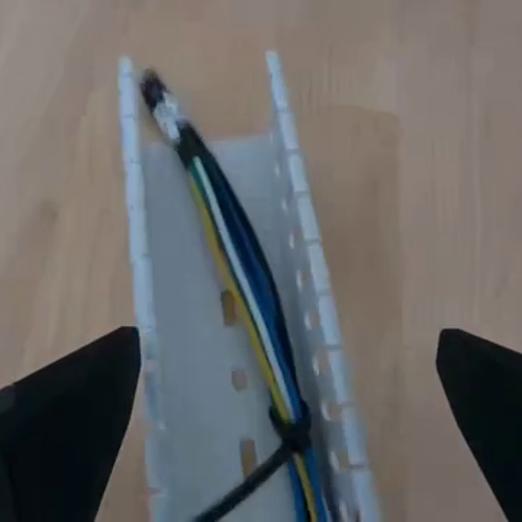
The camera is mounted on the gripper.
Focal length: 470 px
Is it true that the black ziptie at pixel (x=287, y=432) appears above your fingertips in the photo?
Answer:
No.
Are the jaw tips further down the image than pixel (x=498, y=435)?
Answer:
No.
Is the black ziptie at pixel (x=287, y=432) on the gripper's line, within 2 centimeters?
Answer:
No
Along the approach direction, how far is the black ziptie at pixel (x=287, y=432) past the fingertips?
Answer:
Close to 2.8 centimeters.
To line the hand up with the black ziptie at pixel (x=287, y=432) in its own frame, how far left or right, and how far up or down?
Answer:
The gripper should go 0.1 centimeters right and 4.8 centimeters down.
